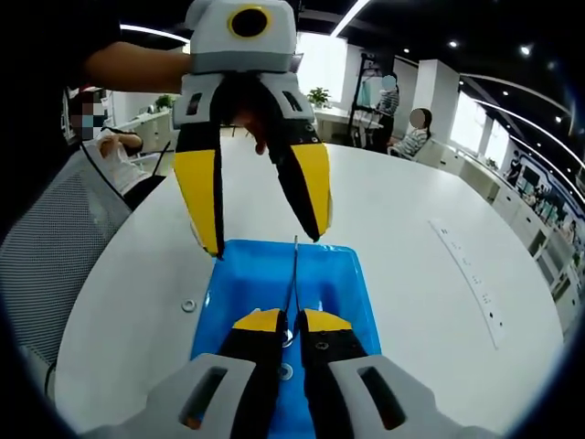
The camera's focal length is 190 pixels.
> Where in the image do you see the container, and how far from the camera (in cm)? It may not be in the frame, in which case answer "none".
<338, 275>, 18 centimeters
> Does the spot at pixel <250, 68> appear deeper in the image than the spot at pixel <180, 244>?
no
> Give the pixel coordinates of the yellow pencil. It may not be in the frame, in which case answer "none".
none
> Check whether the distance from the camera to the loose washer near <187, 305> is below 36 centimeters. It may not be in the frame, in which case answer "none".
yes
